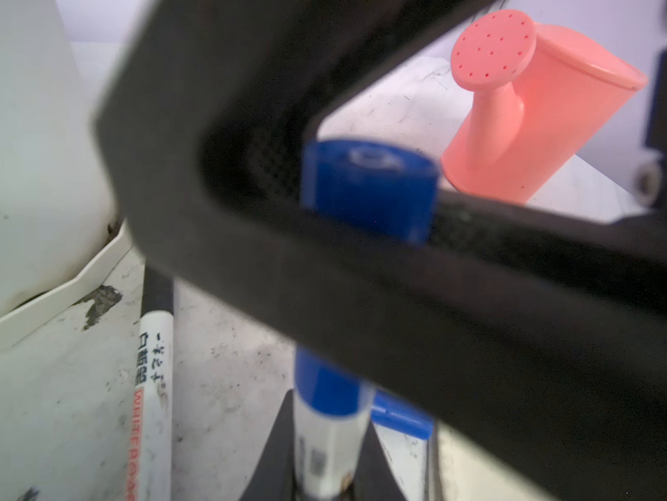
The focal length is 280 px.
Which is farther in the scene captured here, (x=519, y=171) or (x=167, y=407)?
(x=519, y=171)

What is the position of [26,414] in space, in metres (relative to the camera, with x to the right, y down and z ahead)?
(-0.120, 0.060, 0.106)

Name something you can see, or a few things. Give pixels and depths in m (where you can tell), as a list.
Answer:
- pen [321,450]: 0.053 m
- blue cap [365,187]

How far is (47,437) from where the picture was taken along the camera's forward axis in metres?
0.10

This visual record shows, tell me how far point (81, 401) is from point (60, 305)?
0.135 feet

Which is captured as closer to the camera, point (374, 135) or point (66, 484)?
point (66, 484)

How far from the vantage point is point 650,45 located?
0.38 meters

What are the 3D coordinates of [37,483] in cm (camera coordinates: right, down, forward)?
(-10.5, 7.7, 9.7)

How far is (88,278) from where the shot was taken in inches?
5.04

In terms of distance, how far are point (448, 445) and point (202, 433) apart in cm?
11.2

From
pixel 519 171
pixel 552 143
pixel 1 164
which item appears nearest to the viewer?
pixel 1 164

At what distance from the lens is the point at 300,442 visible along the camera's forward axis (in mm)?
55

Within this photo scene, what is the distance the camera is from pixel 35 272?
11.1cm

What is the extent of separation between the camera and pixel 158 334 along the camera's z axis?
12.3 centimetres

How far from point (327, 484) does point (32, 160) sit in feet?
0.43

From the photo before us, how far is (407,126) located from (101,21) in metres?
0.33

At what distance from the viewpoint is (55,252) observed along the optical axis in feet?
0.38

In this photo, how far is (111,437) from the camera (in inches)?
4.29
